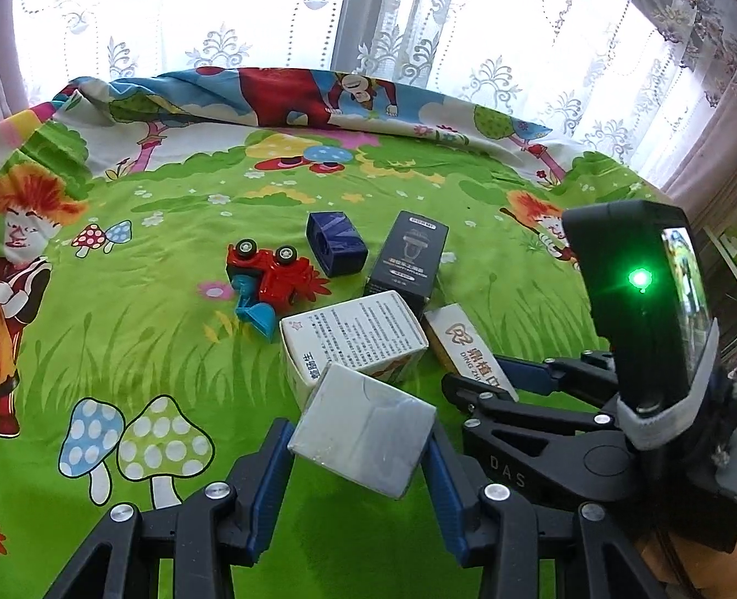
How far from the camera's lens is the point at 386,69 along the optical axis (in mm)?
467

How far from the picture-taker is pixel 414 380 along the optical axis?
20.2 cm

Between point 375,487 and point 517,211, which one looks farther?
point 517,211

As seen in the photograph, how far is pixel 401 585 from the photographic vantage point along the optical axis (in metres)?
0.124

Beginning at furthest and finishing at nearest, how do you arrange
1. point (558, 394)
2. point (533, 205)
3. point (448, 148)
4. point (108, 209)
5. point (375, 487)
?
point (448, 148) → point (533, 205) → point (108, 209) → point (558, 394) → point (375, 487)

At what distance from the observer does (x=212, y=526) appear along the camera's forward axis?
0.181ft

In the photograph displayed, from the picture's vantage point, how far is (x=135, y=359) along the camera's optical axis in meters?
0.170

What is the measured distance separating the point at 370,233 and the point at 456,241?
0.081m

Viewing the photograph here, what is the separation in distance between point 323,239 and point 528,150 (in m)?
0.453

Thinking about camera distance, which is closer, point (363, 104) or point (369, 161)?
point (369, 161)

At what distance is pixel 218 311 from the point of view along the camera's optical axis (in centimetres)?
20.4

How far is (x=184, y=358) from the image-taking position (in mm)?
178

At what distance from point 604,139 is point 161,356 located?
985 millimetres

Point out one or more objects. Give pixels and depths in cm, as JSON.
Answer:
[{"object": "red toy car", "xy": [272, 280], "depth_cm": 19.6}, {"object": "blue box", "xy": [336, 242], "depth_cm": 23.2}, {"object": "small grey box", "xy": [363, 444], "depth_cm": 9.8}, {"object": "bed", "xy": [151, 353], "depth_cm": 17.5}]

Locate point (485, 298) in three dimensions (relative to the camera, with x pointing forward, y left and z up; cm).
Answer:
(26.4, -9.5, 0.2)

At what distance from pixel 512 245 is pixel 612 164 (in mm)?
307

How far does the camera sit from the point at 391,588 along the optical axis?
4.83 inches

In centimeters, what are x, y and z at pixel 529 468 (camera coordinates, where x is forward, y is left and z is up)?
(8.9, -5.2, -5.2)
